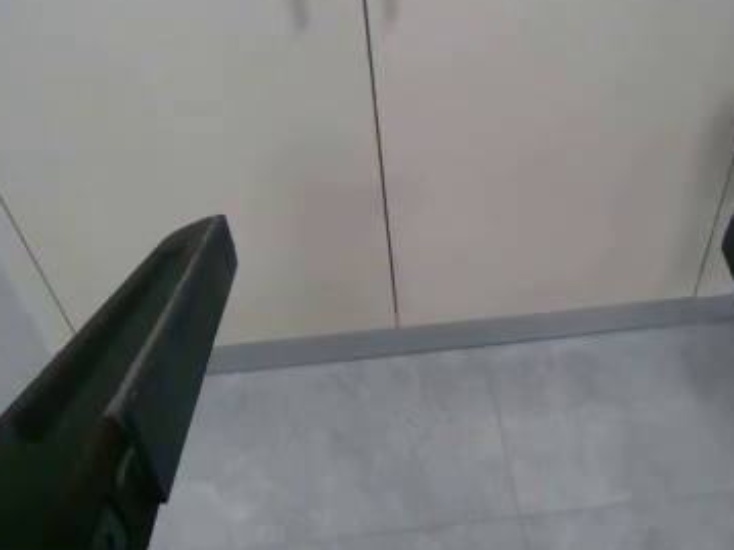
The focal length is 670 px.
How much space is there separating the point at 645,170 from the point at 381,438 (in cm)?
48.4

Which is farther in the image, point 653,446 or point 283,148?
point 653,446

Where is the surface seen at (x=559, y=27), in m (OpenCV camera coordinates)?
(0.179, -0.230, 0.599)

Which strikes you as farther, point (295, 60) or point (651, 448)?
point (651, 448)

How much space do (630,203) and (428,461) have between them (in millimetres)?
417

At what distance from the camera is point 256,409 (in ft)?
3.155

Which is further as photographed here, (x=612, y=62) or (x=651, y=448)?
(x=651, y=448)

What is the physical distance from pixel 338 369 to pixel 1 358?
1.401ft

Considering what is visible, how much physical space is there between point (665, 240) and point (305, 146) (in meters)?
0.456

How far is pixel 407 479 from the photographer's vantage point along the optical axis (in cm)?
85.9

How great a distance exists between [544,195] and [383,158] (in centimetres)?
19.0

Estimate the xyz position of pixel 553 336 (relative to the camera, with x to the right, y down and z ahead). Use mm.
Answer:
(283, 92, 987)

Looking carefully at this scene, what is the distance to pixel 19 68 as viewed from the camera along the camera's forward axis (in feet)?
2.006

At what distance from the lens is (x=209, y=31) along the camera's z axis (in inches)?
23.32

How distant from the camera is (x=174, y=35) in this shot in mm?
593

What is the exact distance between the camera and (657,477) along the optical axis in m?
0.812

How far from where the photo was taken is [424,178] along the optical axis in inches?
28.06

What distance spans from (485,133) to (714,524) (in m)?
0.541

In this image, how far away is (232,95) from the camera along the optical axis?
63.5 centimetres

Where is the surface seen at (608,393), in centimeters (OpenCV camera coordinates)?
(34.0, 16.6, 90.9)

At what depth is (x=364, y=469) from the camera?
34.48 inches
